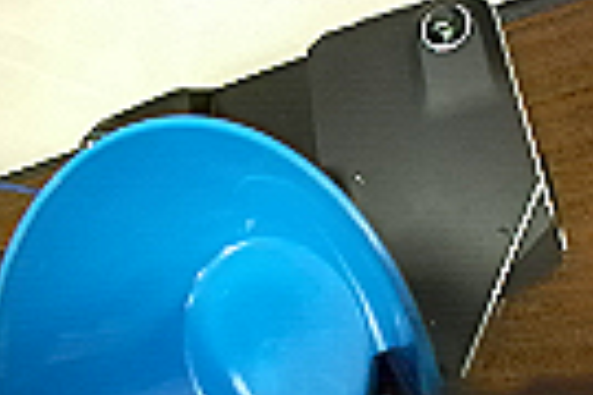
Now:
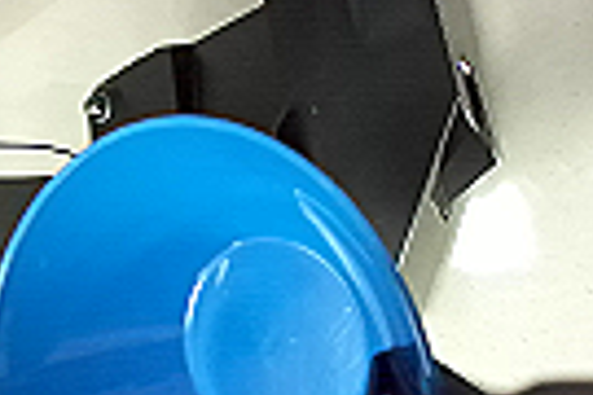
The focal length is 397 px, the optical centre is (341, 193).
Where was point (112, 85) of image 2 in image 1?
[113, 124]
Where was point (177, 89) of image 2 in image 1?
hidden
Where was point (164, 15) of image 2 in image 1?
[178, 58]
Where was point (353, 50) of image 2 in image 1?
[410, 117]
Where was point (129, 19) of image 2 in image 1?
[139, 59]
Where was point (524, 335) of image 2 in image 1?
out of view
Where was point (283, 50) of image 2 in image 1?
[326, 108]
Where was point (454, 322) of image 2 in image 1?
out of view
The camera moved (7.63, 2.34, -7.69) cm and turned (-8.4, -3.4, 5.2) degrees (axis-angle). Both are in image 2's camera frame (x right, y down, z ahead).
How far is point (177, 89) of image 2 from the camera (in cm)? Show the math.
Same point in image 1: hidden, so can't triangulate
Estimated depth ≈ 63.8 cm
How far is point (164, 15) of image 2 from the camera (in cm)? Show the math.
Same point in image 1: (178, 58)
Lens distortion: small
With the camera's turn undone = (178, 58) rotated by (8.4, 3.4, -5.2) degrees = (182, 9)
Parallax in x = 182 − 164 = 18 px
Pixels from centre = 182 − 341 = -159 px
Depth = (focal length × move right − pixels from centre × move ahead) / parallax = (397 × 7.63 − (-159) × (-7.69)) / 18 = (3029.11 − 1222.71) / 18 = 1806.4 / 18 = 100.4 cm
